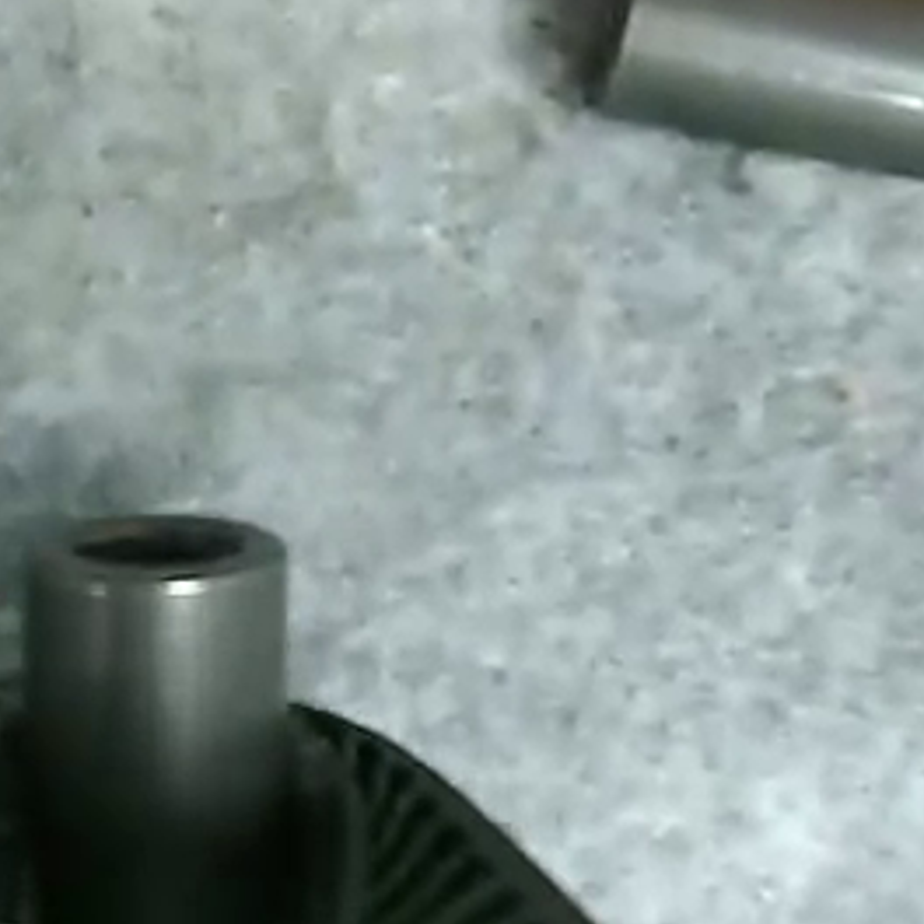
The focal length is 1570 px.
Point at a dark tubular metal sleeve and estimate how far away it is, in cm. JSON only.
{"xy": [159, 729], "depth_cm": 10.8}
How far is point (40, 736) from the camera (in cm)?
11.2
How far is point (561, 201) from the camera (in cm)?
15.9
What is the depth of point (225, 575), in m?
0.108
